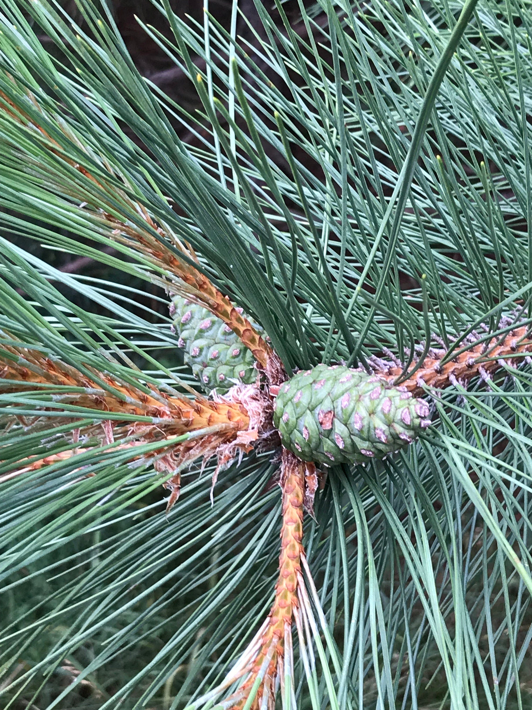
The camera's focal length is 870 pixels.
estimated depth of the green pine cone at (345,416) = 28.9 cm
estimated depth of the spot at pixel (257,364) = 33.4 cm
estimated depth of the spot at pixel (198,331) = 33.4 cm
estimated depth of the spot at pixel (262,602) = 35.5 cm
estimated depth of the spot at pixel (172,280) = 31.7 cm
